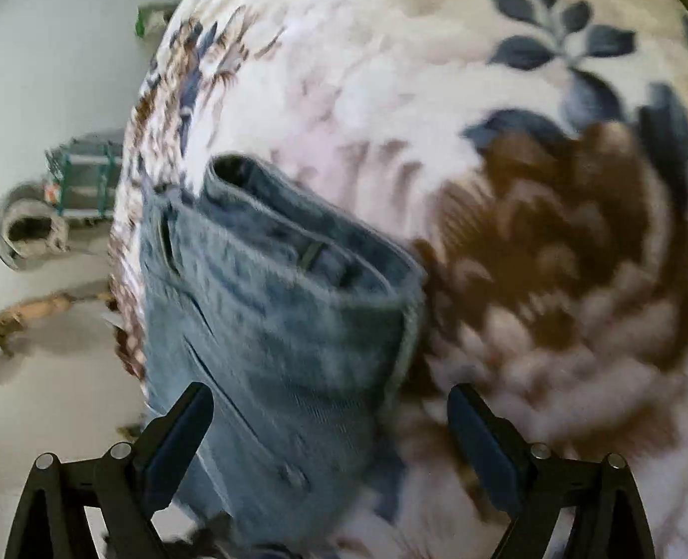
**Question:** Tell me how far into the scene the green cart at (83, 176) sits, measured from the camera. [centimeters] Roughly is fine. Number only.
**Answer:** 103

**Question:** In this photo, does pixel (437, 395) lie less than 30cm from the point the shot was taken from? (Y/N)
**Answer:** Y

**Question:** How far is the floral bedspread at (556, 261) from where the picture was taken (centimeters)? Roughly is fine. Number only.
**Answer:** 10

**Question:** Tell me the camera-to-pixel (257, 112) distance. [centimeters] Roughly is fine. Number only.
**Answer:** 20

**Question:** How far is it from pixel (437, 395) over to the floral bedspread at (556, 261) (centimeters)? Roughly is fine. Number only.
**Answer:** 8

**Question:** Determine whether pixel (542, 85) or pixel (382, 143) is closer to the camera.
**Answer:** pixel (542, 85)

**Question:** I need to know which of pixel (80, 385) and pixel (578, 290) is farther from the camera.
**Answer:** pixel (80, 385)

